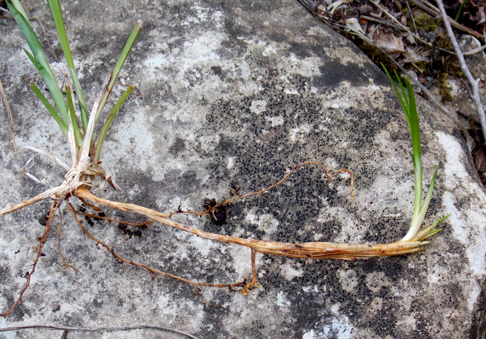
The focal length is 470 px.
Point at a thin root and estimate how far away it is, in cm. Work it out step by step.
Location: (145, 266)
Opposite edges: (67, 207), (244, 285)
Apparent span = √((244 - 67)² + (285 - 207)²) = 193 px
Physical span ≈ 7.9 cm
Depth = focal length × physical span / apparent span = 470 × 7.9 / 193 = 19.2 cm
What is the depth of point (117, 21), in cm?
21.1
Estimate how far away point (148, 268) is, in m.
0.19
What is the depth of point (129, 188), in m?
0.20
